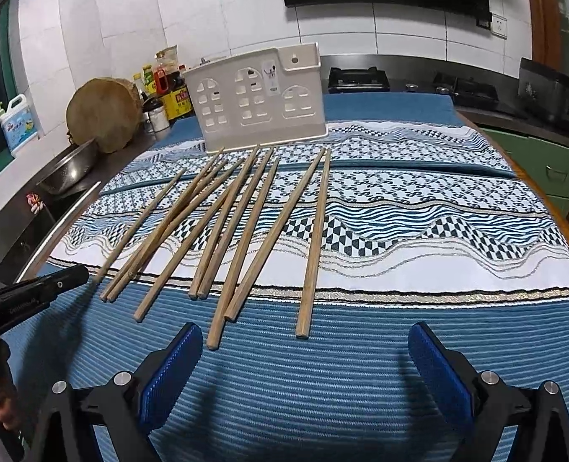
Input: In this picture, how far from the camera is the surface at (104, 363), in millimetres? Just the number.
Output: 143
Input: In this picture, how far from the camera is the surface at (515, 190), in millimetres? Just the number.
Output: 201
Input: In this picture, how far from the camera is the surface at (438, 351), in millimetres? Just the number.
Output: 76
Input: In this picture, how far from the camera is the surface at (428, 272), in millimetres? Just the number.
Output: 155
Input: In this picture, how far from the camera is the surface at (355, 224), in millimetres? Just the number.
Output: 205
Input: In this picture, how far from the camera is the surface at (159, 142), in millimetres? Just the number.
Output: 552
